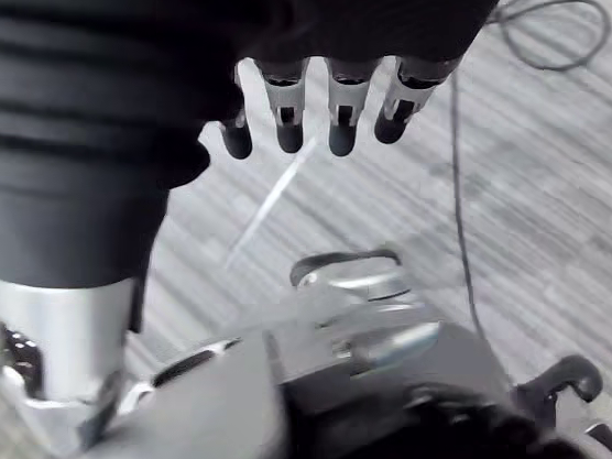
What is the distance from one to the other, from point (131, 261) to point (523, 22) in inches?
27.96

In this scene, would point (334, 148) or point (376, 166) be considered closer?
point (334, 148)

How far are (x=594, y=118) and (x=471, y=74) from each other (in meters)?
0.19

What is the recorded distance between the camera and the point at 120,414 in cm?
10.0

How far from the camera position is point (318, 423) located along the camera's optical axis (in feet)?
0.38

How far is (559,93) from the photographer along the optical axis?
544 mm

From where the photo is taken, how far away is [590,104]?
0.53 m

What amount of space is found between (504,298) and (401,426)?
522 mm

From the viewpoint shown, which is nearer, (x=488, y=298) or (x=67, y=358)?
(x=67, y=358)

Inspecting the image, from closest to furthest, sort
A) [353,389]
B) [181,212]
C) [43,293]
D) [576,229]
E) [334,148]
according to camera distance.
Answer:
[43,293]
[353,389]
[334,148]
[576,229]
[181,212]

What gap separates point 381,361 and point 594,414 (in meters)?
0.58

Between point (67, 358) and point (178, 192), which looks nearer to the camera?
point (67, 358)

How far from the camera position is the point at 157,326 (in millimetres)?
690

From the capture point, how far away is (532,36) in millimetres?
553

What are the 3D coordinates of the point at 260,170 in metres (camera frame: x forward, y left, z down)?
(0.651, 0.090, -0.117)

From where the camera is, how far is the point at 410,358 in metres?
0.17

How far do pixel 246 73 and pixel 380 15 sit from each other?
66.7 cm

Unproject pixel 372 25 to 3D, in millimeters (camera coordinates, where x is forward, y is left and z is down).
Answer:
(68, -13, -41)

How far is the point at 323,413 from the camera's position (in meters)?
0.12

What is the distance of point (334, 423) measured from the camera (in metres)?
0.12

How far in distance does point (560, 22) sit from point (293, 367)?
688mm

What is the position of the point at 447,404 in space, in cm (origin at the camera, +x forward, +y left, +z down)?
(12.8, -5.2, 6.5)

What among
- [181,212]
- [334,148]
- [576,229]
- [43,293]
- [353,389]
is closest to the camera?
[43,293]
